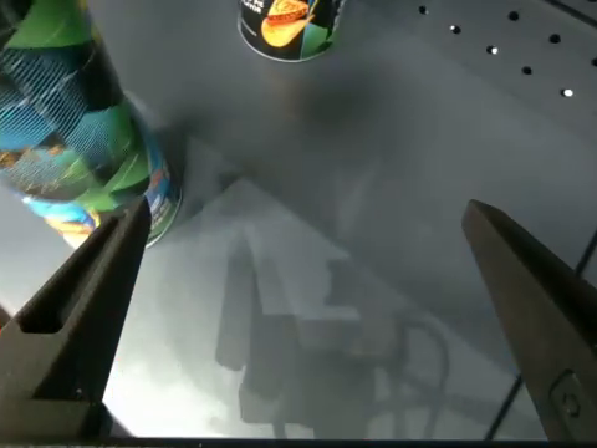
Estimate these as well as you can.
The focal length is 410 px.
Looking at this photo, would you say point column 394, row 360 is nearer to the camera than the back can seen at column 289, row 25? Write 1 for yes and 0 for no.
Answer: 1
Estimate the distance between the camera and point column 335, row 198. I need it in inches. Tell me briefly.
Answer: About 9.7 inches.
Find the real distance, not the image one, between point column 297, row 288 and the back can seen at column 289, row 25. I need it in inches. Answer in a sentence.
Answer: The distance is about 6.5 inches.
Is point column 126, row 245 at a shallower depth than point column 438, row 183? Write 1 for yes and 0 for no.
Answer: 1
